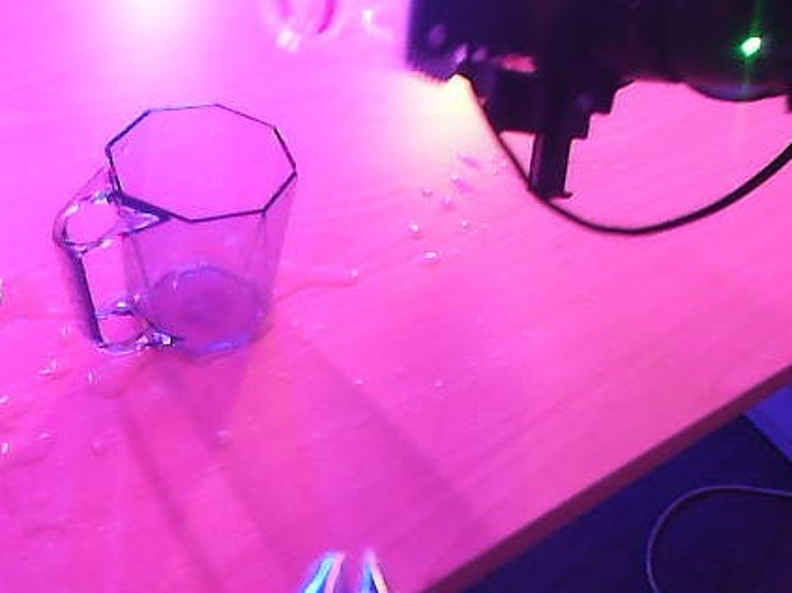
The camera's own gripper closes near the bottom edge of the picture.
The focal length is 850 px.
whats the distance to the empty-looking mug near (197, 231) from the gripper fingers My estimate: 28.1cm.
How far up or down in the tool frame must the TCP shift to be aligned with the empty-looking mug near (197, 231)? The gripper should go 8.6cm down.
